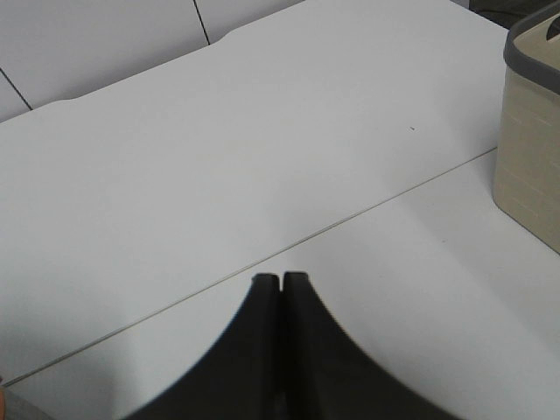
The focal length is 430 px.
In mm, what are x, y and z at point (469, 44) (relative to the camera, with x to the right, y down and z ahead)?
(333, -256, 760)

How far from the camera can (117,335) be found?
51.7 cm

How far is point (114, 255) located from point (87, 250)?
0.048 metres

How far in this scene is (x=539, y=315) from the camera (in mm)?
433

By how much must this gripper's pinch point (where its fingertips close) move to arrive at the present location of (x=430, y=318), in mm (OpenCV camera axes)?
(159, 101, 333)

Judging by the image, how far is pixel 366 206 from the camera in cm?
56.7

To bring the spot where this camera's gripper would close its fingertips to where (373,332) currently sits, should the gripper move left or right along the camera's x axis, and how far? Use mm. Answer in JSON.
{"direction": "right", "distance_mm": 100}

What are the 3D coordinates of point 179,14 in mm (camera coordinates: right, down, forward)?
(-209, -374, 921)

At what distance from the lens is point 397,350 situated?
1.439 feet

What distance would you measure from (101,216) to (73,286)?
119 mm

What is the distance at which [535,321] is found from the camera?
0.430 metres

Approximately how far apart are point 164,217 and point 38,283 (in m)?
0.187

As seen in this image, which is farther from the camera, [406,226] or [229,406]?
[406,226]

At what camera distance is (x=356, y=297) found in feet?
1.595

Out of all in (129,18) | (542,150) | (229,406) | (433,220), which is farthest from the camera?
(129,18)

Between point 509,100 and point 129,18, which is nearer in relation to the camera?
point 509,100

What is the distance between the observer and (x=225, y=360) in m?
0.076

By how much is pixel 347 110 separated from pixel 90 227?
1.443 feet

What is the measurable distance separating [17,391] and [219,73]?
61.9 cm

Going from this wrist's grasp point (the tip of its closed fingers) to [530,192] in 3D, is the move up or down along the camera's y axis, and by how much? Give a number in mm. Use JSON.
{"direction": "up", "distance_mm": 30}

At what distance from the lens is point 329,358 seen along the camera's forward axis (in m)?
0.077

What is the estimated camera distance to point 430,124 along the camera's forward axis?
0.646m

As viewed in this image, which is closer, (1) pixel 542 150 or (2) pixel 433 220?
(1) pixel 542 150

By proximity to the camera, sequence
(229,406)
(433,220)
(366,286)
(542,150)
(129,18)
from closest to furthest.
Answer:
1. (229,406)
2. (542,150)
3. (366,286)
4. (433,220)
5. (129,18)

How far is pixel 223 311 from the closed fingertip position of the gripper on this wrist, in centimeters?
40.8

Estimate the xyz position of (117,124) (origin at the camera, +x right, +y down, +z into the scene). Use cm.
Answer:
(-30.3, -12.5, 81.9)

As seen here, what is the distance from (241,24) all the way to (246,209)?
565 millimetres
